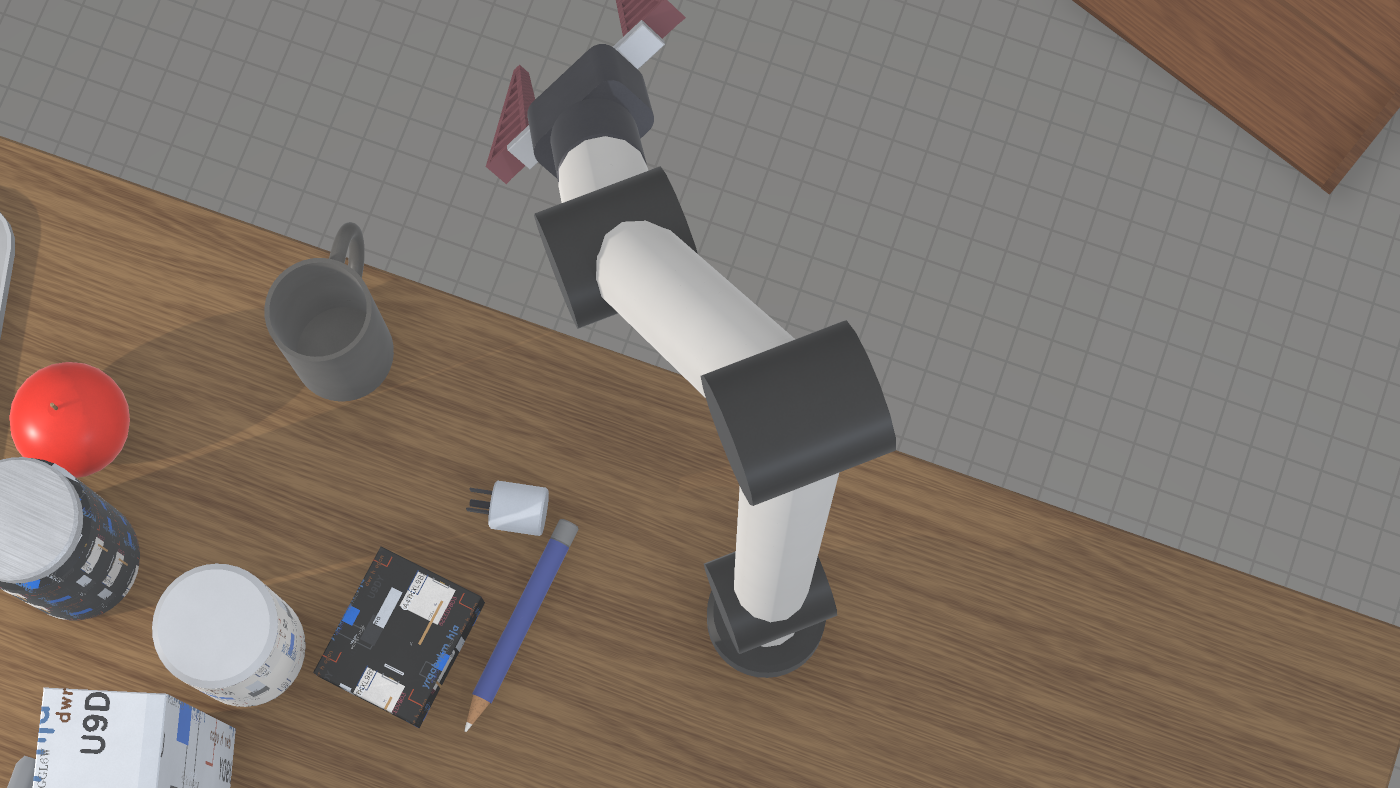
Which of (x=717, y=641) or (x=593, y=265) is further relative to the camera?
(x=717, y=641)

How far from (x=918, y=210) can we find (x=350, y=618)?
108.1 cm

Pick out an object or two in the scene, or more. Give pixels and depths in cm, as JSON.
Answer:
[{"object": "can", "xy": [228, 635], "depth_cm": 144.2}, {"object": "marker", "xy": [521, 619], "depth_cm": 154.1}]

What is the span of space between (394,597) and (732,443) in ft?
2.028

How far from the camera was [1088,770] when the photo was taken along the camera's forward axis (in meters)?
1.531

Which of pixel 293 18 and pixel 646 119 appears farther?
pixel 293 18

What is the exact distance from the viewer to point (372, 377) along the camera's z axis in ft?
5.129

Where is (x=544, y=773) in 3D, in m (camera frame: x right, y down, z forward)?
(-0.097, 0.236, 1.532)

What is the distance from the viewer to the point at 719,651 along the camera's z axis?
1528 millimetres

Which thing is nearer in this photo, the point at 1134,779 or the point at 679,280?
the point at 679,280

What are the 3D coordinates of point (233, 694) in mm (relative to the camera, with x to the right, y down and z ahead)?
(-279, 180, 1474)

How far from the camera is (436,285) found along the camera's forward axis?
8.021ft

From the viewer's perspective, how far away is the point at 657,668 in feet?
5.075

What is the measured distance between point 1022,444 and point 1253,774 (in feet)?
2.938

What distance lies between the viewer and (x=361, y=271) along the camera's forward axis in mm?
1577

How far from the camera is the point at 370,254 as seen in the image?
2452 millimetres

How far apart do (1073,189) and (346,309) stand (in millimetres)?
1068

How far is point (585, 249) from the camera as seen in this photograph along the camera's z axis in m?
1.088
